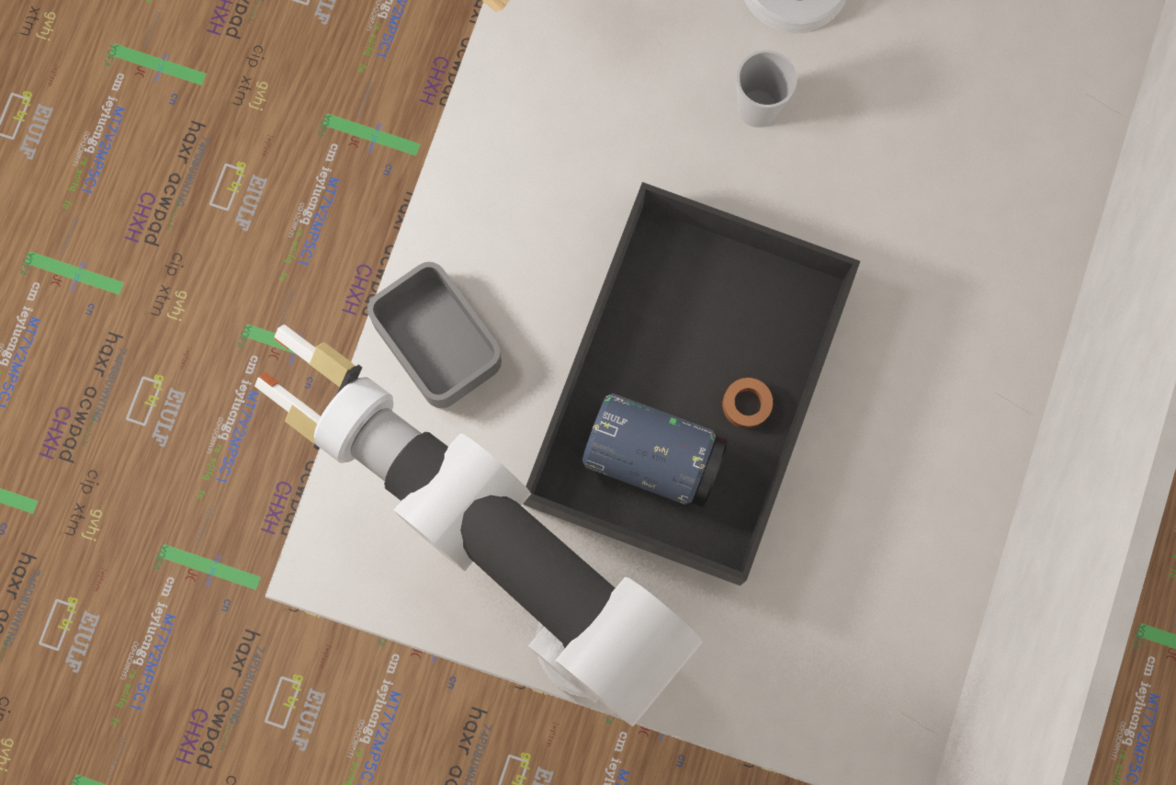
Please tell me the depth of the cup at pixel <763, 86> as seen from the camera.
7.1 ft
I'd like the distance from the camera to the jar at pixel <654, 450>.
6.6 ft
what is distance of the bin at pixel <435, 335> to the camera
6.9 ft
